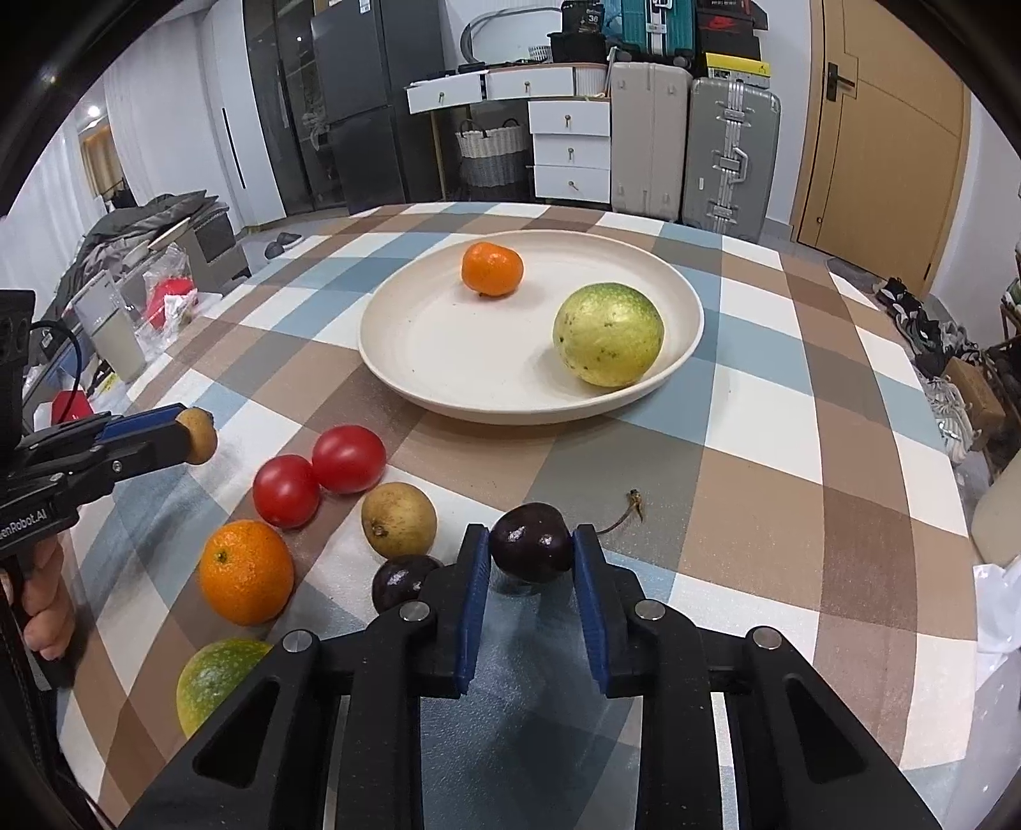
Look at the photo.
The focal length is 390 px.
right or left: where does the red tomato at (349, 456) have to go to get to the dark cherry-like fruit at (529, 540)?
Right
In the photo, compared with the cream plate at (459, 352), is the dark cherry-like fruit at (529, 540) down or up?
Down
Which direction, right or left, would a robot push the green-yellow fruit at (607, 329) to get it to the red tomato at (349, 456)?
Left
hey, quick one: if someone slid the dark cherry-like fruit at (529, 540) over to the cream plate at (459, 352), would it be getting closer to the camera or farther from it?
Farther
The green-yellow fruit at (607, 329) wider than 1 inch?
Yep
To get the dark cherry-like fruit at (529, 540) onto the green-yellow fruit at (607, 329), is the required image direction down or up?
Up
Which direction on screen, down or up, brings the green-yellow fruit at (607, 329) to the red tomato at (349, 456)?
Down
